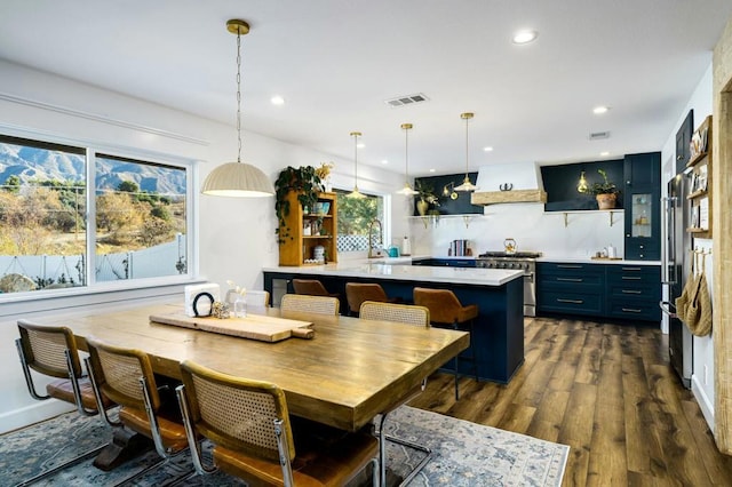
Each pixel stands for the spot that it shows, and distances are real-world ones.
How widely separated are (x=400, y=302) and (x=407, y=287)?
0.16 m

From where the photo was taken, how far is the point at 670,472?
2.16m

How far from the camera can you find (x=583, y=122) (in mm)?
4262

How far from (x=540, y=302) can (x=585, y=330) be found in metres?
0.93

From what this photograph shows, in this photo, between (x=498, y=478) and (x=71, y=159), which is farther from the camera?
(x=71, y=159)

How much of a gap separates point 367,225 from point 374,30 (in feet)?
15.3

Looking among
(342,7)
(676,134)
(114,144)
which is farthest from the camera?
(676,134)

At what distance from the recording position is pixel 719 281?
2.41 m

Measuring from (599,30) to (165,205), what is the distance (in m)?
3.62

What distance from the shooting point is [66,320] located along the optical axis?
8.11 ft

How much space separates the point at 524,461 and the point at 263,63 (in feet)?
9.60

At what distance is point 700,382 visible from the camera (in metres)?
3.04

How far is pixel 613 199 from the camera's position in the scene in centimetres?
616

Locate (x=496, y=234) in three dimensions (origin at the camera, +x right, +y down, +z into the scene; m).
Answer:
(2.31, -0.15, 7.32)

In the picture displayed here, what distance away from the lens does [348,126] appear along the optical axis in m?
4.37

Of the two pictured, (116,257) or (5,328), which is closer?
(5,328)

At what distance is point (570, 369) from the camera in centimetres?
383

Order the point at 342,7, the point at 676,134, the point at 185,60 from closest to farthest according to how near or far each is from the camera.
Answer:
the point at 342,7 → the point at 185,60 → the point at 676,134

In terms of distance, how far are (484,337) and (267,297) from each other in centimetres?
187

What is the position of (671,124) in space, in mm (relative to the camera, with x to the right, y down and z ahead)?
(3150, -1230, 4277)

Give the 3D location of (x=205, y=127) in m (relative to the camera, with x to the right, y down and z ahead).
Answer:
(-1.57, -1.13, 4.05)

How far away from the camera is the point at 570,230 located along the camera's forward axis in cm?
668

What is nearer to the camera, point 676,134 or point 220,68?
point 220,68
